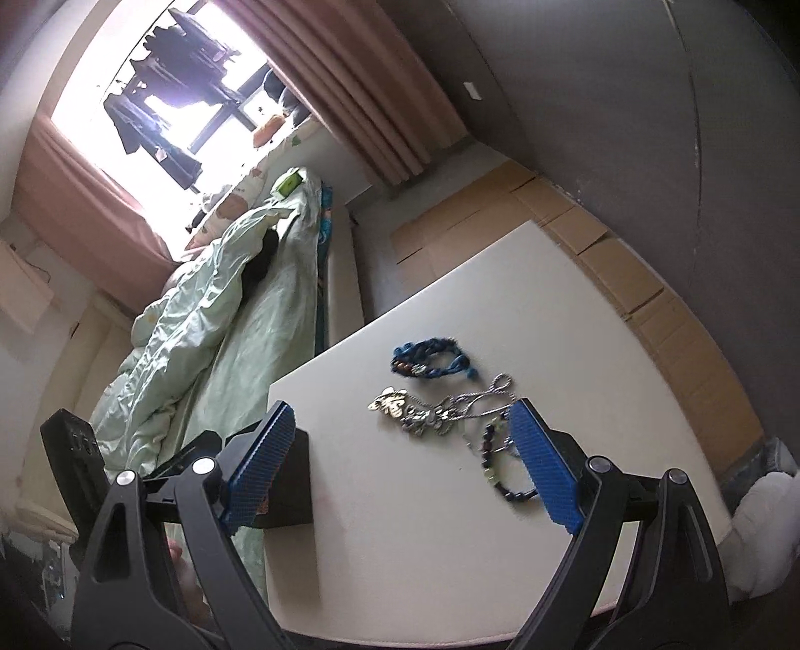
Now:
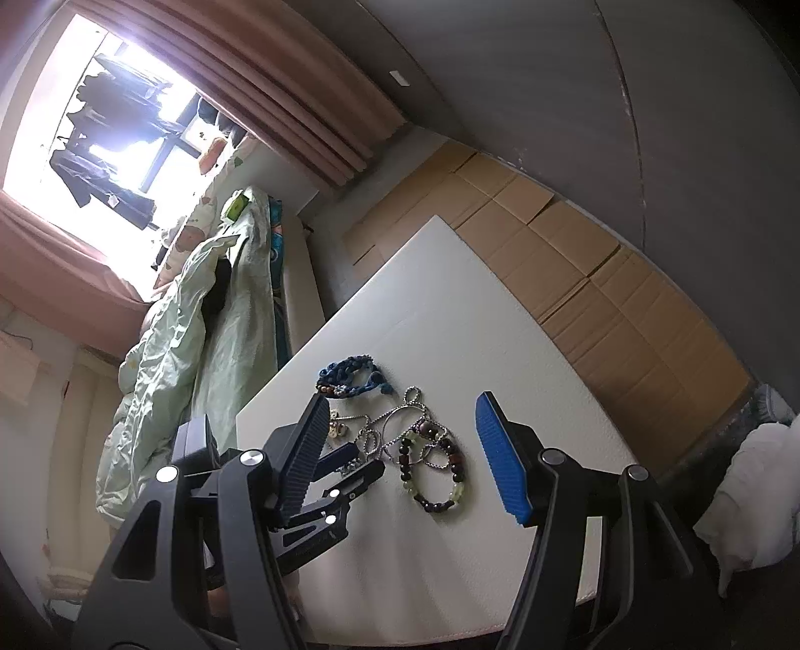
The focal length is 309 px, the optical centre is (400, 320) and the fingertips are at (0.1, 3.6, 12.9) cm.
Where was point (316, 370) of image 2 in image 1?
[390, 347]
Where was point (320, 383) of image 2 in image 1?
[397, 360]
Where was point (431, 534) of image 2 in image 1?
[507, 525]
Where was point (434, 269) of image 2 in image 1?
[531, 267]
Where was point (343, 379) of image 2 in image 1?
[421, 359]
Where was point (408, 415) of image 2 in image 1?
[493, 403]
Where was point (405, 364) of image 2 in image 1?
[494, 353]
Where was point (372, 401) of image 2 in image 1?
[452, 385]
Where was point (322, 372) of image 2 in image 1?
[397, 350]
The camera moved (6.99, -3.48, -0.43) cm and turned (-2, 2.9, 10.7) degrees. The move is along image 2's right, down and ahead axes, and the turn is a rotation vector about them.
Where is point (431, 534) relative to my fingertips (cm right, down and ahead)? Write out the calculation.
Match in image 1: (507, 525)
Lens distortion: too large to triangulate
Estimated depth ~ 19.0 cm
Right of the camera ~ 2.3 cm
Down from the camera ~ 16.2 cm
Offset = (right, down, depth) - fingertips = (2.3, 16.2, 19.0) - (0.1, 3.6, 12.9) = (2.2, 12.6, 6.1) cm
If I closed now, would that point be between the fingertips? no
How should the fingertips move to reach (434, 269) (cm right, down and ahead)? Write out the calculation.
Match in image 1: (531, 267)
Lens distortion: too large to triangulate
Estimated depth ~ 29.8 cm
Right of the camera = (x - centre x) * depth / focal length = (434 - 400) * 29.8 / 309 = 3.3 cm
Down from the camera = (y - centre y) * depth / focal length = (269 - 320) * 29.8 / 309 = -4.9 cm
Offset = (right, down, depth) - fingertips = (3.3, -4.9, 29.8) - (0.1, 3.6, 12.9) = (3.2, -8.5, 16.9) cm
If I closed now, would that point be between the fingertips? no
